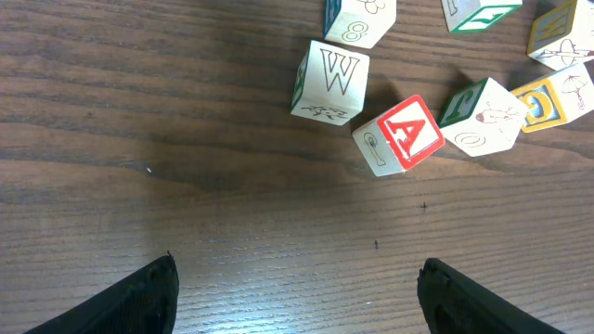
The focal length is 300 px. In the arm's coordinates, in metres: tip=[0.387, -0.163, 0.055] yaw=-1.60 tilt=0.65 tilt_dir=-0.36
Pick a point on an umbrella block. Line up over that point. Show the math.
Umbrella block: at (558, 96)
Spot straight below the gripper: (266, 250)
Error right in the picture ≈ 0.165 m
Error up in the picture ≈ 0.090 m
Picture right, in the arm's axes = (cos(yaw), sin(yaw)) = (cos(-1.60), sin(-1.60)) = (-0.029, -1.000)
Picture up, in the arm's axes = (-sin(yaw), cos(yaw)) = (1.000, -0.029)
Move = error right · picture right + error up · picture up = 0.165 · (-0.029, -1.000) + 0.090 · (1.000, -0.029) = (0.085, -0.168) m
Goal = tip + move = (0.387, -0.163) + (0.085, -0.168) = (0.472, -0.331) m
Length of the move = √(0.085² + (-0.168)²) = 0.188 m
Lined up to begin with (within 0.02 m)? 0.188 ≥ 0.02, so no
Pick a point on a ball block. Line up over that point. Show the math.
Ball block: at (484, 116)
Spot straight below the gripper: (266, 250)
Error right in the picture ≈ 0.111 m
Error up in the picture ≈ 0.072 m
Picture right, in the arm's axes = (cos(yaw), sin(yaw)) = (cos(-1.60), sin(-1.60)) = (-0.029, -1.000)
Picture up, in the arm's axes = (-sin(yaw), cos(yaw)) = (1.000, -0.029)
Move = error right · picture right + error up · picture up = 0.111 · (-0.029, -1.000) + 0.072 · (1.000, -0.029) = (0.069, -0.113) m
Goal = tip + move = (0.387, -0.163) + (0.069, -0.113) = (0.456, -0.276) m
Length of the move = √(0.069² + (-0.113)²) = 0.132 m
Lined up to begin with (within 0.02 m)? 0.132 ≥ 0.02, so no
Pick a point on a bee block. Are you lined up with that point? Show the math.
Bee block: at (359, 19)
Spot straight below the gripper: (266, 250)
Error right in the picture ≈ 0.041 m
Error up in the picture ≈ 0.118 m
Picture right, in the arm's axes = (cos(yaw), sin(yaw)) = (cos(-1.60), sin(-1.60)) = (-0.029, -1.000)
Picture up, in the arm's axes = (-sin(yaw), cos(yaw)) = (1.000, -0.029)
Move = error right · picture right + error up · picture up = 0.041 · (-0.029, -1.000) + 0.118 · (1.000, -0.029) = (0.117, -0.044) m
Goal = tip + move = (0.387, -0.163) + (0.117, -0.044) = (0.504, -0.207) m
Length of the move = √(0.117² + (-0.044)²) = 0.125 m
Lined up (within 0.02 m)? 0.125 ≥ 0.02, so no
